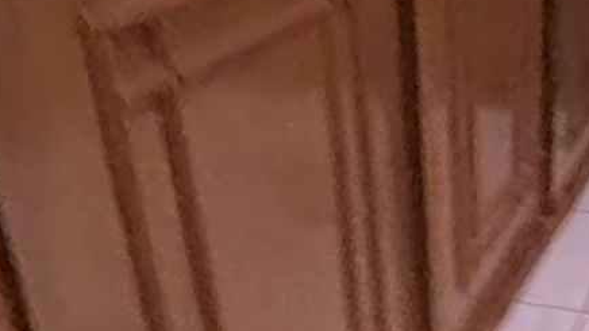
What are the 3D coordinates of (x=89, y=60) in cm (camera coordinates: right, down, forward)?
(-9.6, -4.9, 46.1)

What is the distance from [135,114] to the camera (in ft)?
1.591

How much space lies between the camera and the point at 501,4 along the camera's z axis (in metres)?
1.229

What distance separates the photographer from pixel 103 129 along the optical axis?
1.562 feet

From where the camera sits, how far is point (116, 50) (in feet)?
1.540

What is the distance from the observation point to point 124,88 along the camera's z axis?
0.476m

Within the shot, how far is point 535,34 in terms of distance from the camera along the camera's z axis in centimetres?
126.1

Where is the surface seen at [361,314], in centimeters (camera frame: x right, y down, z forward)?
(5.9, 13.3, 79.9)

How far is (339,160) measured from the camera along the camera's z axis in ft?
2.436

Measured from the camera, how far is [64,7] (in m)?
0.444

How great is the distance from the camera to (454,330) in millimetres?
947
